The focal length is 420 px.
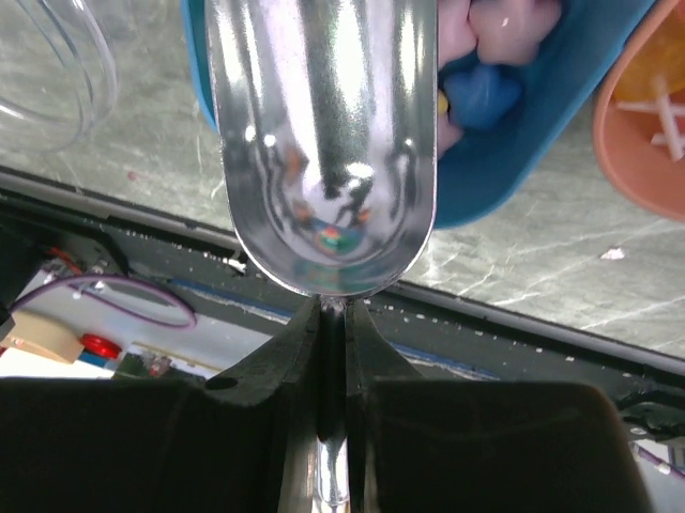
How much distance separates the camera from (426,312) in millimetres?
292

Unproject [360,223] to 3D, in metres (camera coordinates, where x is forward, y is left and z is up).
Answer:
(0.123, -0.003, 0.009)

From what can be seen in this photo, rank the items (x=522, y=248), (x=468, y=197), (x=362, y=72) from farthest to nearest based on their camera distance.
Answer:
(x=522, y=248)
(x=468, y=197)
(x=362, y=72)

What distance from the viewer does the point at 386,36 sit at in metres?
0.102

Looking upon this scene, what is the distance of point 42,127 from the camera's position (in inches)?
9.58

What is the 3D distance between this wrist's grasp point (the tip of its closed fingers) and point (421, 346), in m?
0.203

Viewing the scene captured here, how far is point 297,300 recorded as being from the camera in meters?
0.329

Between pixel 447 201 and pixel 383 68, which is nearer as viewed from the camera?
pixel 383 68

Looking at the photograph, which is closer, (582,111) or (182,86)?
(582,111)

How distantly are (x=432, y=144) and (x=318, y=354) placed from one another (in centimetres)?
6.3

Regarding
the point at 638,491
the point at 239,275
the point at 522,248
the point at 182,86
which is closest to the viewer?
the point at 638,491

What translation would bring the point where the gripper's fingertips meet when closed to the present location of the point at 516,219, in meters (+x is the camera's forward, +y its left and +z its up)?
(0.044, -0.082, 0.034)

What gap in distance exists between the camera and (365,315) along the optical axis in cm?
12.4

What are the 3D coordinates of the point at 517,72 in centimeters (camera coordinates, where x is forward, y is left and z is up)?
(13.0, -5.2, 5.7)

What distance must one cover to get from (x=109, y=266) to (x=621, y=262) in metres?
0.374

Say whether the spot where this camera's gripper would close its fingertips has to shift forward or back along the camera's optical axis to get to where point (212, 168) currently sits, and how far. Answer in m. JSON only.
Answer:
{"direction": "forward", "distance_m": 0.079}

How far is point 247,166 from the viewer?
0.382 feet

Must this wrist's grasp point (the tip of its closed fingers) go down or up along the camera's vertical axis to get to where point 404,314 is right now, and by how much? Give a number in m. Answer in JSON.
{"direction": "down", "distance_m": 0.024}

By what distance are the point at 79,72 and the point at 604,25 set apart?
8.50 inches

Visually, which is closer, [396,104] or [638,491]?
[638,491]

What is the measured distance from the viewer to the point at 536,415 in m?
0.032

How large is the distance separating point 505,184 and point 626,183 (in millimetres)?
31

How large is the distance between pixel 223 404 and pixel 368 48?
94mm

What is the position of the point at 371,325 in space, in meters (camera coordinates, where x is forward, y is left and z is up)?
(0.113, -0.006, -0.019)

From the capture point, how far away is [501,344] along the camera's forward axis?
29.2 cm

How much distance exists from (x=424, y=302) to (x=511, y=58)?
0.642 ft

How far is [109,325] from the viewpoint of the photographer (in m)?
0.558
